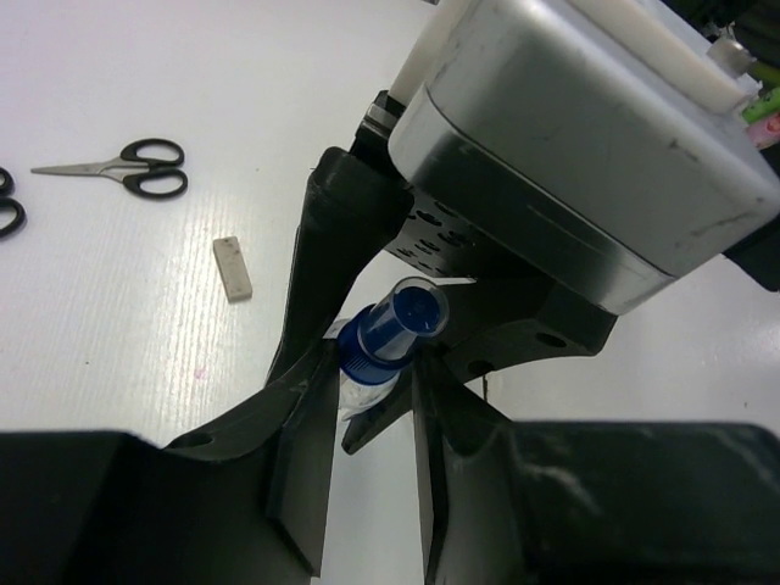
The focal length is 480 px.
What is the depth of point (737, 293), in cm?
66.9
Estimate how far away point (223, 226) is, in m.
0.42
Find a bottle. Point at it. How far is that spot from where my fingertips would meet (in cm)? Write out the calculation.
Where the fingertips would meet: at (374, 351), depth ≈ 14.9 cm
Bottle: at (378, 341), depth ≈ 13.3 cm
Ahead = object depth - fingertip depth = 13.3 - 14.9 = -1.6 cm
Right of the fingertips ≈ 0.2 cm
Down from the fingertips ≈ -0.4 cm
Distance = √(ahead² + right² + down²) = √((-1.6)² + 0.2² + (-0.4)²) = 1.7 cm
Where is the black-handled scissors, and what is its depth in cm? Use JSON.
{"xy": [120, 170], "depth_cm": 40.6}
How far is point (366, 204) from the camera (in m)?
0.10
